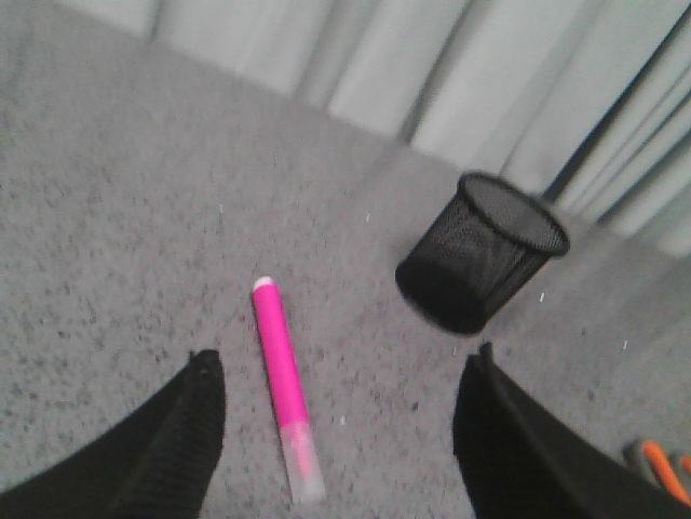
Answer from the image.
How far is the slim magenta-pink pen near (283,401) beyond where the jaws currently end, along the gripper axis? about 5.1 in
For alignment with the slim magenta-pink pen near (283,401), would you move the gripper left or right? left
